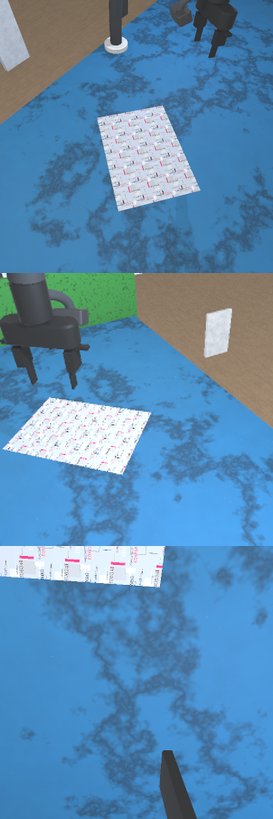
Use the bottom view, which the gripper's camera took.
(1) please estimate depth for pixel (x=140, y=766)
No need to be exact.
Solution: 39cm.
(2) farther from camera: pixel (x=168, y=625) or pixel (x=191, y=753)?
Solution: Pixel (x=191, y=753).
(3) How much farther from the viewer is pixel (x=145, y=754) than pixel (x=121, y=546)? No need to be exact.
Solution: 11cm.
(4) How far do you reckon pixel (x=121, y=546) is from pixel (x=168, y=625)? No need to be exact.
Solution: 10cm.
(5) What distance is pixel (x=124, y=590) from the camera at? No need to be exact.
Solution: 29cm.
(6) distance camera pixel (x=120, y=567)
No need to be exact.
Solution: 28cm.
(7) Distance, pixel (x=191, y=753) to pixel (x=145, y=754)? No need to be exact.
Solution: 6cm.
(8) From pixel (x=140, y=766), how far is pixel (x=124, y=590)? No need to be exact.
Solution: 25cm.
